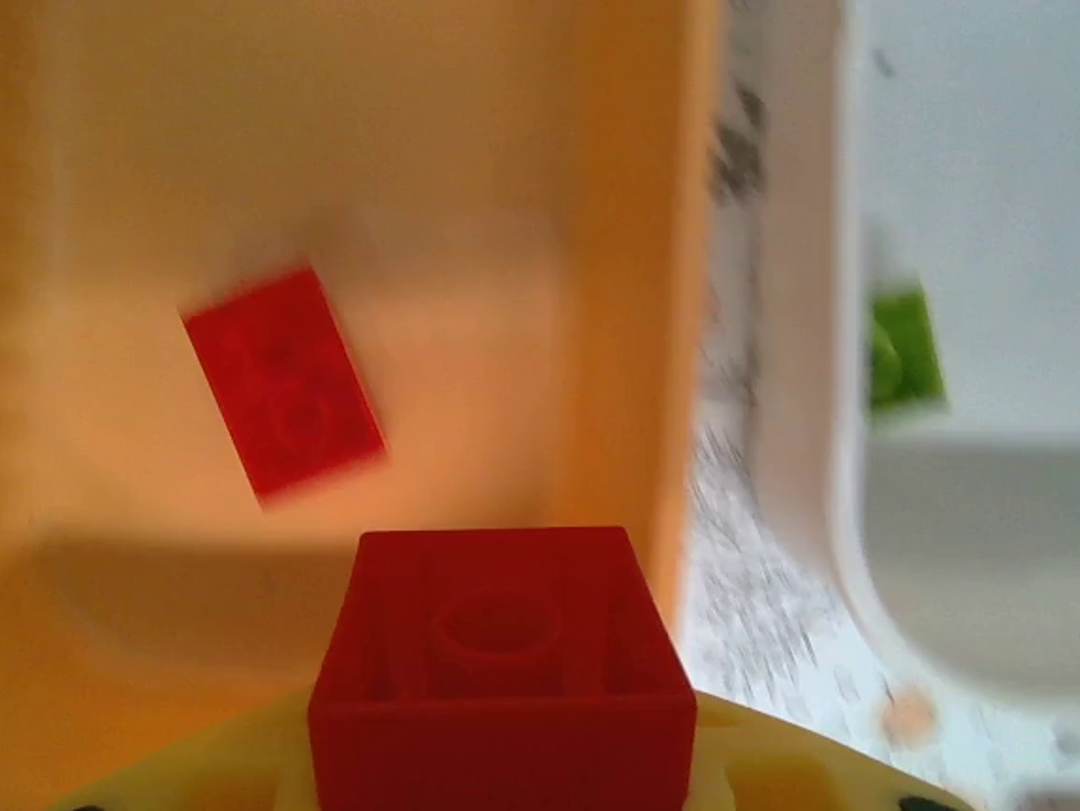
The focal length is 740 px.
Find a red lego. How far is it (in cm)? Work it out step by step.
Location: (503, 710)
Opposite edges: (309, 715), (695, 715)
Apparent size = 695 - 309 = 386 px
Physical size ≈ 2.8 cm
Depth = focal length × physical size / apparent size = 740 × 2.8 / 386 = 5.4 cm
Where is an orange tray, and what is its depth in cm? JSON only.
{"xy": [482, 170], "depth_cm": 18.9}
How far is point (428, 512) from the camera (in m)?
0.19
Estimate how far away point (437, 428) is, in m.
0.19
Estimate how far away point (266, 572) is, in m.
0.19
